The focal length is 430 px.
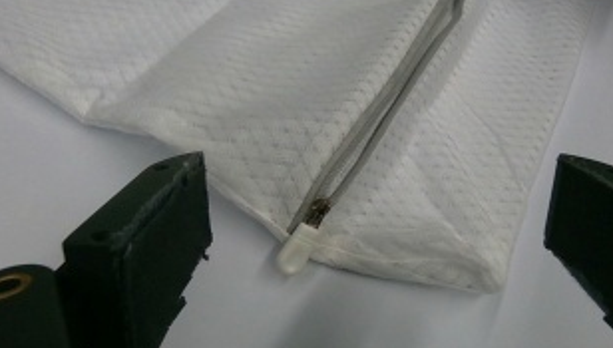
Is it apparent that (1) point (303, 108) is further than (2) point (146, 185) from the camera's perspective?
Yes

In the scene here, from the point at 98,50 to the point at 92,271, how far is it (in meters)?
0.172

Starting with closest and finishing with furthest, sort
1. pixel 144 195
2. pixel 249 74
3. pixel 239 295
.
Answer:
pixel 144 195 < pixel 239 295 < pixel 249 74

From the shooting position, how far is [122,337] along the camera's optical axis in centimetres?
6.9

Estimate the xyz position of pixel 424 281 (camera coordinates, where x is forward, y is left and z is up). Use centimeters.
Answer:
(16.5, -4.6, -4.1)

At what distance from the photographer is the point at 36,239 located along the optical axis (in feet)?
0.540

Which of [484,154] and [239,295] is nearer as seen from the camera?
[239,295]

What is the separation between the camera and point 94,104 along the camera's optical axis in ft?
0.630

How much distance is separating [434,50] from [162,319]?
0.184 metres

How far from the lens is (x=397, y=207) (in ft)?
0.583

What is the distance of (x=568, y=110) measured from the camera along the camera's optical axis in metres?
0.219

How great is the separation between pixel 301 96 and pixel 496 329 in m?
0.120

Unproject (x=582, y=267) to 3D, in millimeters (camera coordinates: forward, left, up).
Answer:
(84, -56, -19)

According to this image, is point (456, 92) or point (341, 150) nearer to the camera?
point (341, 150)

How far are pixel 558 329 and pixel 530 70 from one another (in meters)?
0.139

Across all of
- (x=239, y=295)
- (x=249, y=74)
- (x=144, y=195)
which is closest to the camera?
(x=144, y=195)

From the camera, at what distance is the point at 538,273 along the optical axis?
17.4 cm

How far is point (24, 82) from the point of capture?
195mm

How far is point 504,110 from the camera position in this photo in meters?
0.214

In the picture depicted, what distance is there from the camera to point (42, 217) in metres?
0.169

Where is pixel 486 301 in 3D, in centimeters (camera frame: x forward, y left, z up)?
(16.7, -7.1, -5.0)
